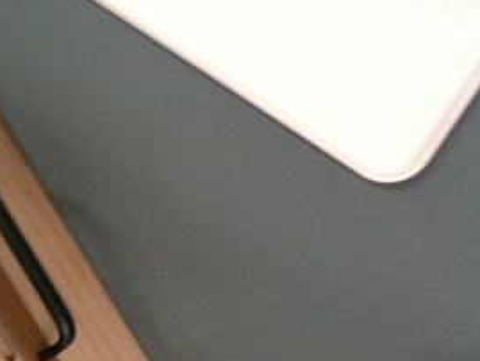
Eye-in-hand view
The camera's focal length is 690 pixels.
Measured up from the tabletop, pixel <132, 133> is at 0.000 meters.
